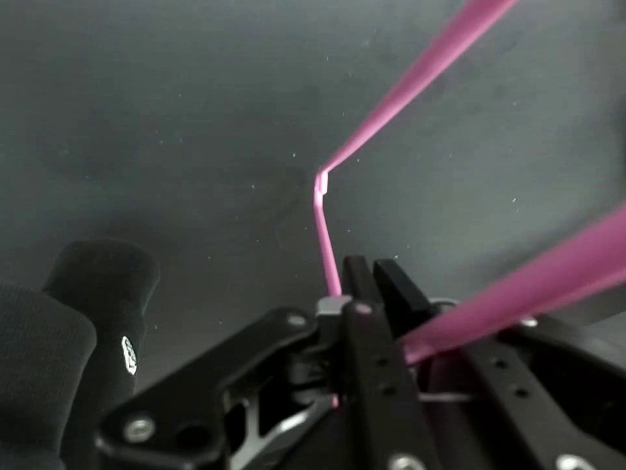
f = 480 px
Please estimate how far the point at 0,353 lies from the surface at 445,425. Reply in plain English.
Estimated: 6.6 inches.
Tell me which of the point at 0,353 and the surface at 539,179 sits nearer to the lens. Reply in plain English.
Going with the point at 0,353.
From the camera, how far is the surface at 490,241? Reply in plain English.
About 19.1 inches.
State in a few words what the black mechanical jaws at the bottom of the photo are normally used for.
Gripping and holding objects.
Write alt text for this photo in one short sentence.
A black gripper holds a pink strap or cord above a dark, speckled surface.
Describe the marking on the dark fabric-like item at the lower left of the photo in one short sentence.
It has a small white oval-shaped logo.
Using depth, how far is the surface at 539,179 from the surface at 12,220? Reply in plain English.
Estimated: 18.6 inches.
